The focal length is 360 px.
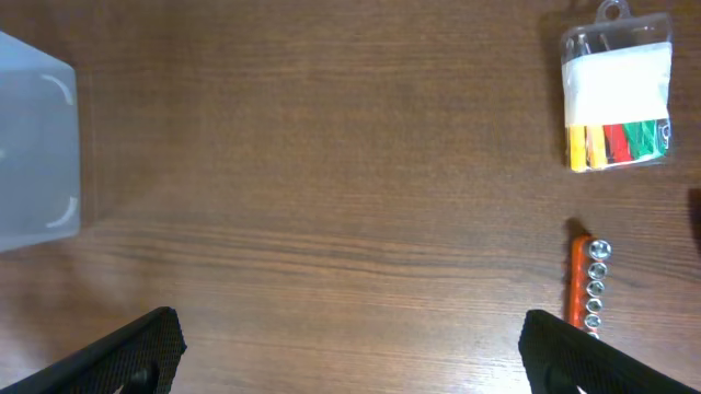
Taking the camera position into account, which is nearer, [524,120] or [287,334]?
[524,120]

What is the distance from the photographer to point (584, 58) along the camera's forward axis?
0.259 meters

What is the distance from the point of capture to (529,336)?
0.090 metres

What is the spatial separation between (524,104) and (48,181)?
43.8 centimetres

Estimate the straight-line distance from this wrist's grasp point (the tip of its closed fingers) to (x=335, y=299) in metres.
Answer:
0.227

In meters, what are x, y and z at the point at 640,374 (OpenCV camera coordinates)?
(0.050, 0.031, 0.060)

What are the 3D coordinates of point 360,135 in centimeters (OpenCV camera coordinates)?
(1.2, -5.3, 31.0)

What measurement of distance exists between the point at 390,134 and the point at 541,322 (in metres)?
0.238

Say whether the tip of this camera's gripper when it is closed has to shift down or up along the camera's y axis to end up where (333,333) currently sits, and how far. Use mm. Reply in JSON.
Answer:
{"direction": "down", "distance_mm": 87}

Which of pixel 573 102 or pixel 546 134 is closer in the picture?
pixel 573 102

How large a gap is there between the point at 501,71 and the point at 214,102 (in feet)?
0.832

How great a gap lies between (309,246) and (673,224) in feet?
0.982

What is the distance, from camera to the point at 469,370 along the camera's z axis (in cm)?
30.3

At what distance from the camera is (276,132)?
31.9 cm

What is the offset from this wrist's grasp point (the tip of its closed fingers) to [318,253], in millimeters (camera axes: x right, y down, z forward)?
(-26, 16, 221)

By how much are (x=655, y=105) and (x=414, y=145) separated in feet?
0.565

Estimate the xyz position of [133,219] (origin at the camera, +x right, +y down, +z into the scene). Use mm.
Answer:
(-203, 22, 335)

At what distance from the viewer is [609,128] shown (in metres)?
0.263

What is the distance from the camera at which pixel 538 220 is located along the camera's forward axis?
0.295 metres

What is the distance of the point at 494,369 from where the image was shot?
0.301 m

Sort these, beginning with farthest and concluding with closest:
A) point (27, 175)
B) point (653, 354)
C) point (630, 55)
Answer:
point (27, 175), point (653, 354), point (630, 55)

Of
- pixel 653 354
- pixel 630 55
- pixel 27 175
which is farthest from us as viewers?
pixel 27 175

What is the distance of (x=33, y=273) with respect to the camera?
34.7 centimetres

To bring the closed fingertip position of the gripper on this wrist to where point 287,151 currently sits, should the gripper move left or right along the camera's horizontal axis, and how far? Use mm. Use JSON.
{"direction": "left", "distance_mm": 53}

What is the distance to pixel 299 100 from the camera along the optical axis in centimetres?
31.6

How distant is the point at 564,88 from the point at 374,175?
0.165m
